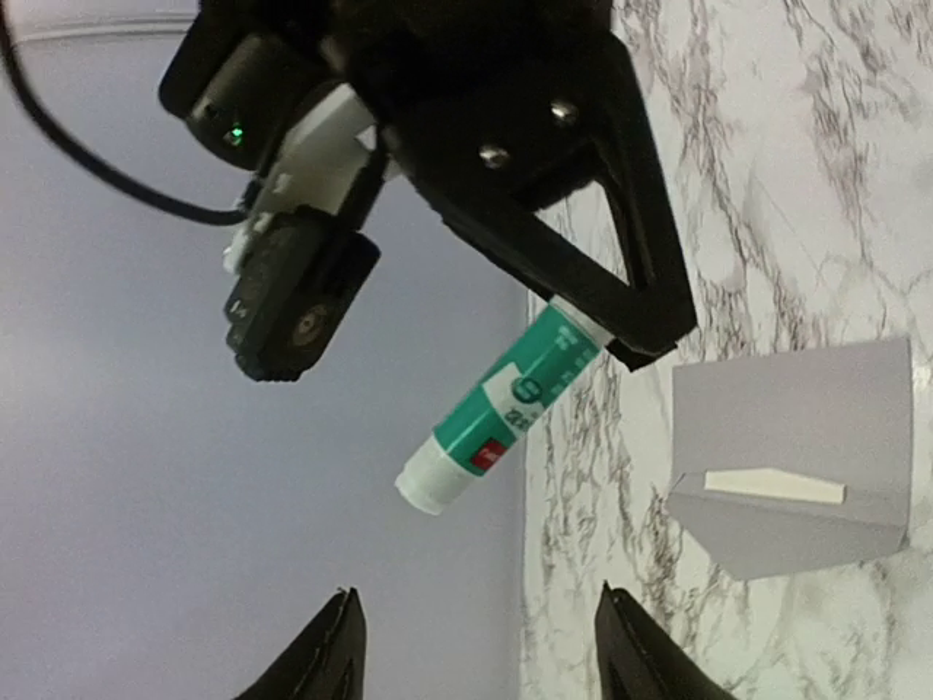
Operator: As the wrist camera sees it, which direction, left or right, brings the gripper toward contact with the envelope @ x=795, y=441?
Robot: right
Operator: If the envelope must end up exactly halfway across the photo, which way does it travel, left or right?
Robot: left
